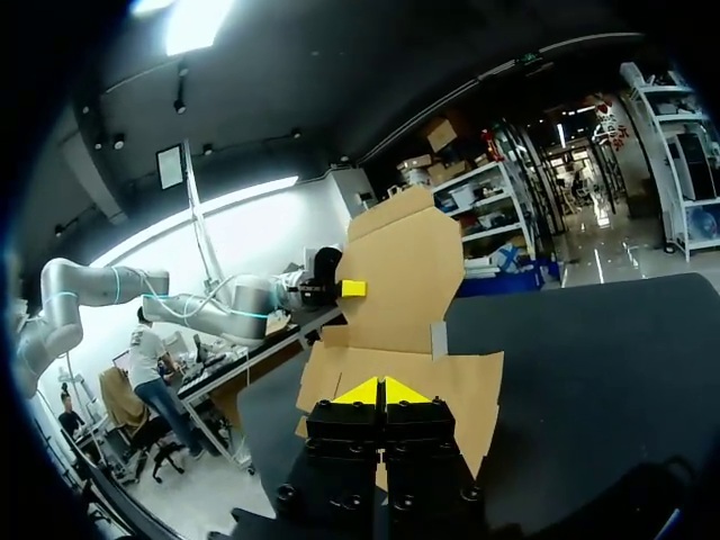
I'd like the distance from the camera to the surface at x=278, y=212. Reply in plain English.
The depth at the surface at x=278, y=212 is 3.35 m.
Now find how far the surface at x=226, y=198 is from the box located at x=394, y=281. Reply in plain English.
Straight-line distance, the box located at x=394, y=281 to the surface at x=226, y=198: 3.25 m.
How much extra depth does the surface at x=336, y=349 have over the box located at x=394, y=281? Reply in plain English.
The surface at x=336, y=349 is farther from the camera than the box located at x=394, y=281 by 0.07 m.
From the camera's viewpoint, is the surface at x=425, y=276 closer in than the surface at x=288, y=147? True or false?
True.
